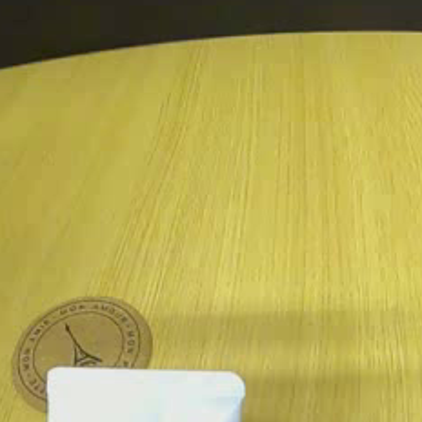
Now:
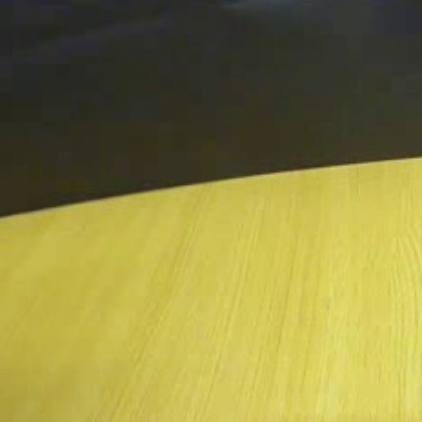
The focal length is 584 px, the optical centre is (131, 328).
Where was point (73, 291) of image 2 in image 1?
[73, 137]
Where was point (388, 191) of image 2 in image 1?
[386, 55]
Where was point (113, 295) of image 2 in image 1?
[119, 138]
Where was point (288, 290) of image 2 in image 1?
[304, 134]
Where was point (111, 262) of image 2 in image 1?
[110, 110]
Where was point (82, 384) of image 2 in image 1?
[103, 217]
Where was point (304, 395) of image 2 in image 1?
[341, 222]
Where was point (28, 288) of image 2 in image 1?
[20, 136]
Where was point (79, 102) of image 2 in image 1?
out of view
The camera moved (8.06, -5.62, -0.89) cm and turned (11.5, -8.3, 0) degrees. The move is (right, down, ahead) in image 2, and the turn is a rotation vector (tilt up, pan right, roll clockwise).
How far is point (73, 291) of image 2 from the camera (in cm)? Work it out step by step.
In image 1: (73, 137)
Lens distortion: too large to triangulate
Depth: about 56.8 cm
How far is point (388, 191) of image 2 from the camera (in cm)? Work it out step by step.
In image 1: (386, 55)
Lens distortion: too large to triangulate
Depth: about 50.1 cm
